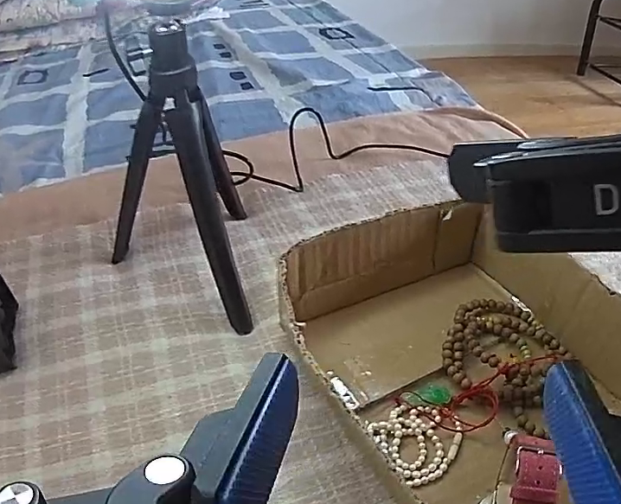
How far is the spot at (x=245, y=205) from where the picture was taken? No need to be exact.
48 centimetres
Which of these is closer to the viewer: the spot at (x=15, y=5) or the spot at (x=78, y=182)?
the spot at (x=78, y=182)
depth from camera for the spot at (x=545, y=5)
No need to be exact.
181 centimetres
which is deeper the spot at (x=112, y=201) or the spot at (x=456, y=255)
the spot at (x=112, y=201)
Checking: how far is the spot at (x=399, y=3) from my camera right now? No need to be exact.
168 centimetres
